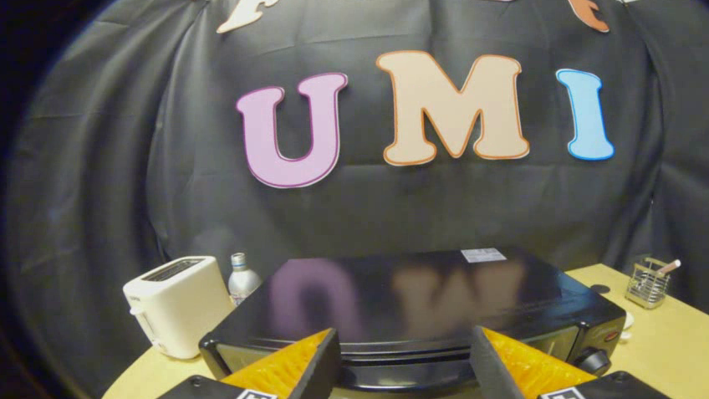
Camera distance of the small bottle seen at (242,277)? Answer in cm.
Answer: Approx. 43.5 cm
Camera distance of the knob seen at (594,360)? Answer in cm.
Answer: Approx. 10.8 cm
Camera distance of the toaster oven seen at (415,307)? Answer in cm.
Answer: Approx. 19.9 cm
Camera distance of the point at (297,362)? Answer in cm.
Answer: Approx. 10.0 cm
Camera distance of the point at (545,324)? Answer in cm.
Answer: Approx. 13.7 cm
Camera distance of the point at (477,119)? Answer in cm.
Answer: Approx. 55.7 cm
